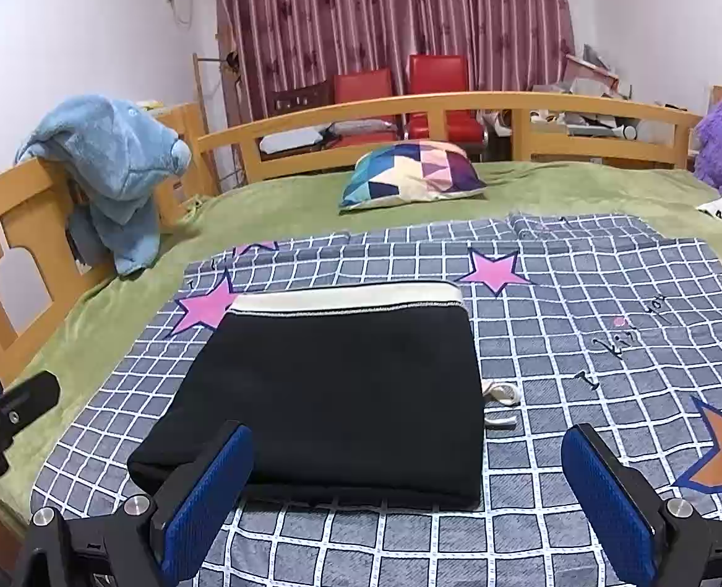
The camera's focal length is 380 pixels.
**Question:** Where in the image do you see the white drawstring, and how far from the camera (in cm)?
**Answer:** x=502, y=400, 35 centimeters

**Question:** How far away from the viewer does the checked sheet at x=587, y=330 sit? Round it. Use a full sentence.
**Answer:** In camera coordinates, the checked sheet at x=587, y=330 has a depth of 42 centimeters.

